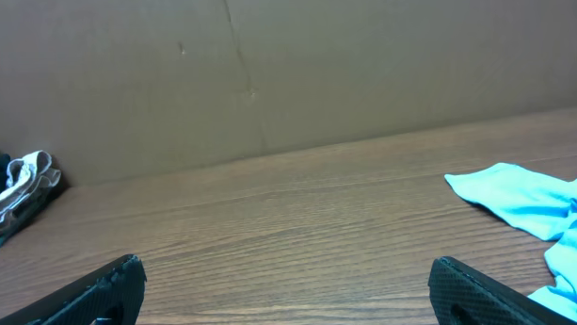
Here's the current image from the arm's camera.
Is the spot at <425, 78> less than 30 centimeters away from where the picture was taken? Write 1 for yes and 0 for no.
0
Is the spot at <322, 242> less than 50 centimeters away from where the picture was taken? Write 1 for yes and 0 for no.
1
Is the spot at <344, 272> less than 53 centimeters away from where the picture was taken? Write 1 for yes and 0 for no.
1
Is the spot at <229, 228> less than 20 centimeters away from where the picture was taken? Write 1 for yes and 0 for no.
0
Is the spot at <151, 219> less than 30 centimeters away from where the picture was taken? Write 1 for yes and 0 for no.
0
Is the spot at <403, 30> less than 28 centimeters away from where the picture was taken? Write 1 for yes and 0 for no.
0
